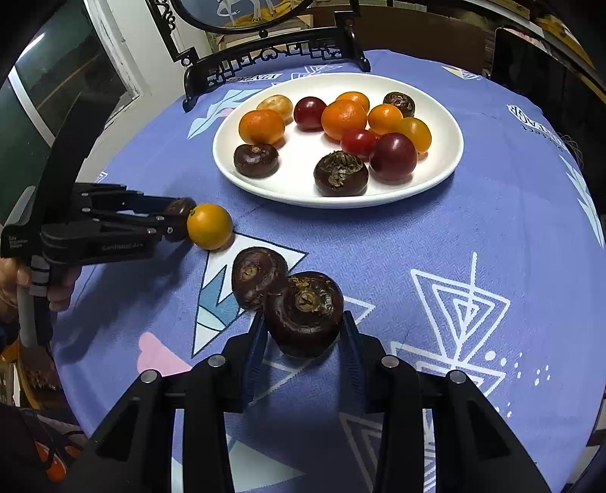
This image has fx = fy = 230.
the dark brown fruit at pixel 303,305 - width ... 0.038 m
